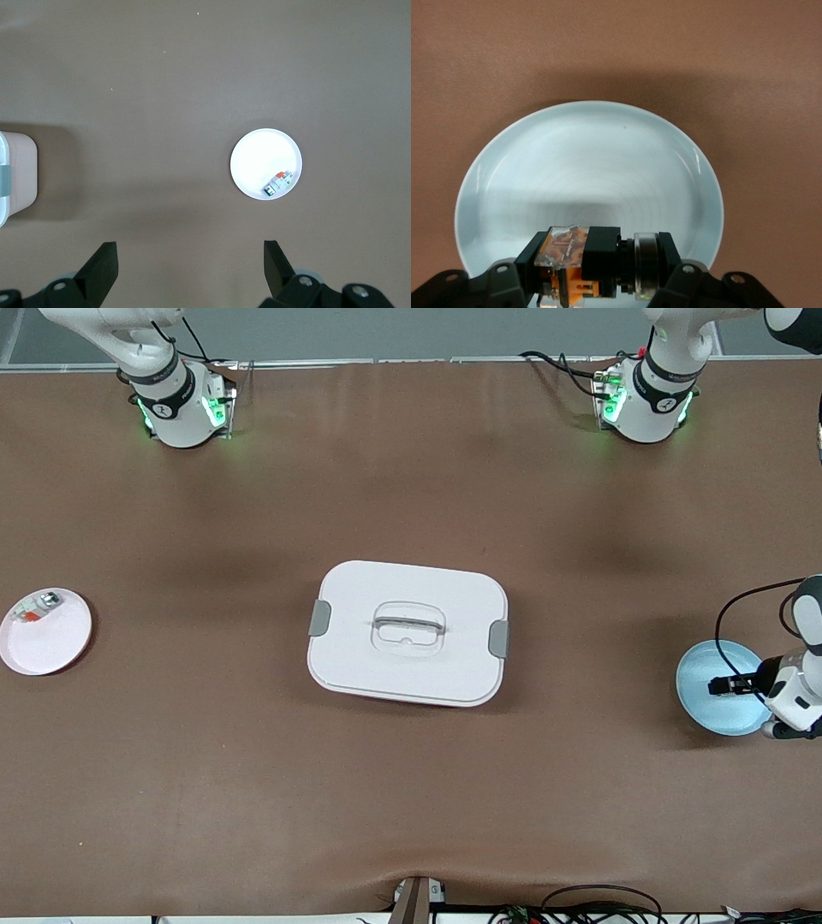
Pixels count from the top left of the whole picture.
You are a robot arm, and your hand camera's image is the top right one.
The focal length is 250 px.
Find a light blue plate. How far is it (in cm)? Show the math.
Position in the image: (591, 166)
Opposite edges: (460, 191), (717, 181)
Apparent size = √((717 - 460)² + (191 - 181)²) = 257 px
Real size ≈ 16.8 cm
Depth = focal length × real size / apparent size = 250 × 16.8 / 257 = 16.3 cm
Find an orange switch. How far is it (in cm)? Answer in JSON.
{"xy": [568, 249], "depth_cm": 13.1}
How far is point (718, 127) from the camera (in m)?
0.18
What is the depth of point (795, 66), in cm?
17.4
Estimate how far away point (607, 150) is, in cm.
17.3
